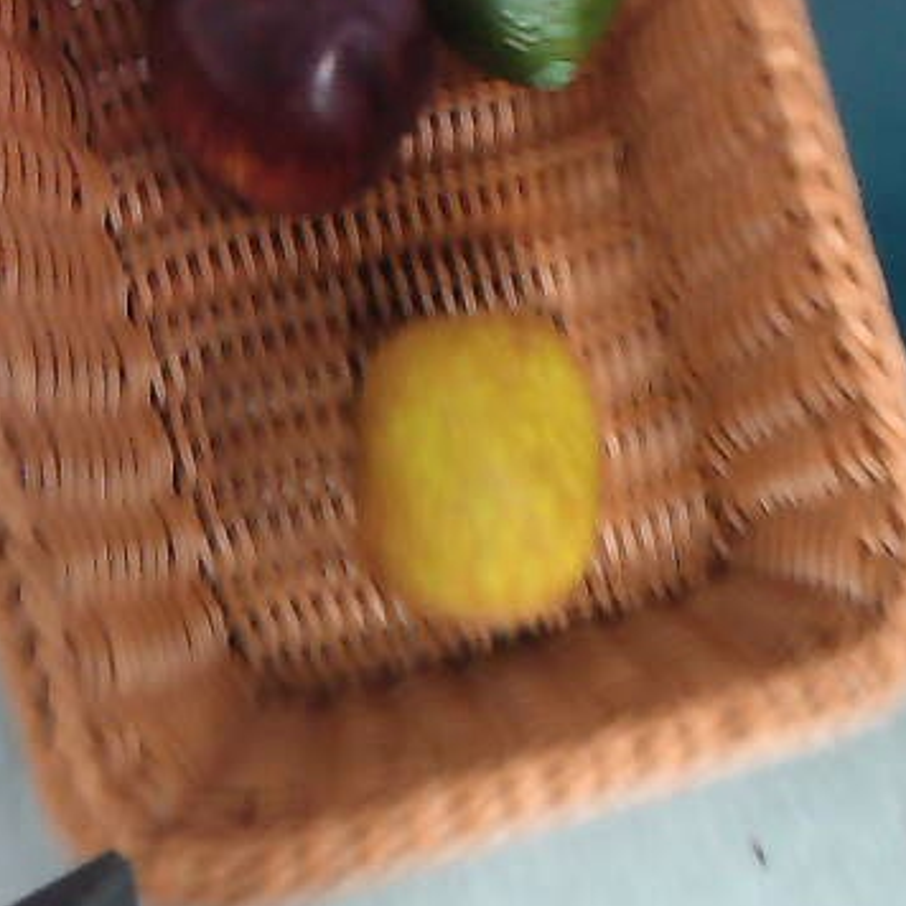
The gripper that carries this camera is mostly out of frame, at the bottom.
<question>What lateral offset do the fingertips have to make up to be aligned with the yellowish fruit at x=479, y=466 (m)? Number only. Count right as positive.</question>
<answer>-0.02</answer>
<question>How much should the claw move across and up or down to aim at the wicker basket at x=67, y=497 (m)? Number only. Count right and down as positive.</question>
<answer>(-0.11, -0.01)</answer>
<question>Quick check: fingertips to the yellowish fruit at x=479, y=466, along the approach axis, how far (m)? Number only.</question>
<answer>0.14</answer>
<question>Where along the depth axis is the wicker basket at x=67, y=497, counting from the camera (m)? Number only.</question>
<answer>0.24</answer>
